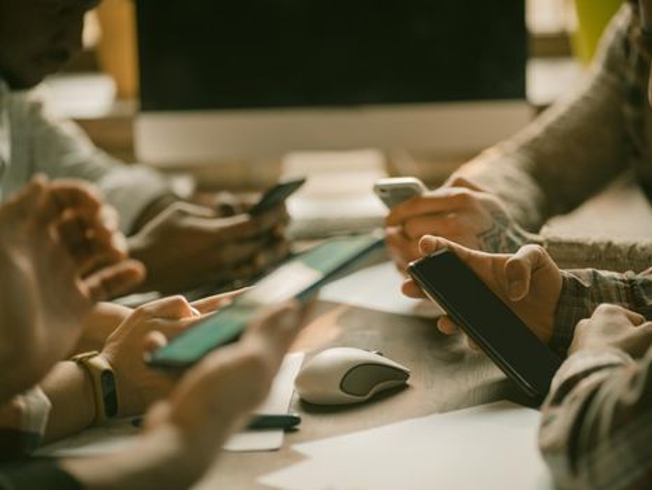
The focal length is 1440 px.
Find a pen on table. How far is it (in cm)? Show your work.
Pixel: (259, 420)
Endpoints: (133, 422), (300, 420)
Size in the image = √((300 − 133)² + (422 − 420)²) = 167 px
Real size ≈ 14.5 cm
Depth = focal length × real size / size in the image = 1440 × 14.5 / 167 = 125.0 cm
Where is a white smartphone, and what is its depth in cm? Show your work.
Pixel: (398, 189)
Endpoints: (375, 192), (424, 186)
Size in the image = √((424 − 375)² + (192 − 186)²) = 49 px
Real size ≈ 5.7 cm
Depth = focal length × real size / size in the image = 1440 × 5.7 / 49 = 167.5 cm
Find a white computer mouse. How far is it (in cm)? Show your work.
Pixel: (347, 375)
Endpoints: (295, 381), (409, 370)
Size in the image = √((409 − 295)² + (381 − 370)²) = 115 px
Real size ≈ 10.4 cm
Depth = focal length × real size / size in the image = 1440 × 10.4 / 115 = 130.2 cm
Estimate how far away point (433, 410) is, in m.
1.289
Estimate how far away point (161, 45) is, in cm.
213.2
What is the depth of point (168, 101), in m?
2.135
